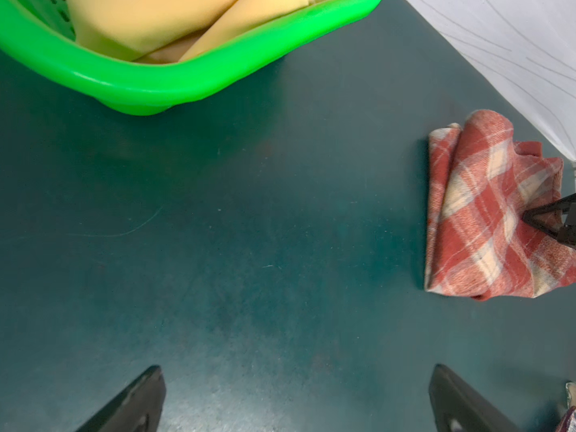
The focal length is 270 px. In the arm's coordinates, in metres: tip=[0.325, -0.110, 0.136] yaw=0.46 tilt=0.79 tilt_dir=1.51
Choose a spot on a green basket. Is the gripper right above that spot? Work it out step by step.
Green basket: pixel (148, 87)
Where the gripper would land: (218, 335)
Error right in the image ≈ -0.055 m
Error up in the image ≈ 0.112 m
Image right, in the arm's axes = (cos(yaw), sin(yaw)) = (cos(0.46), sin(0.46)) = (0.896, 0.444)
Image up, in the arm's axes = (-sin(yaw), cos(yaw)) = (-0.444, 0.896)
Move = error right * image right + error up * image up = -0.055 * (0.896, 0.444) + 0.112 * (-0.444, 0.896) = (-0.099, 0.076) m
Target = tip + move = (0.325, -0.110) + (-0.099, 0.076) = (0.226, -0.034) m
Length of the move = sqrt((-0.099)^2 + 0.076^2) = 0.125 m
Lined up (within 0.02 m)? 0.125 >= 0.02, so no
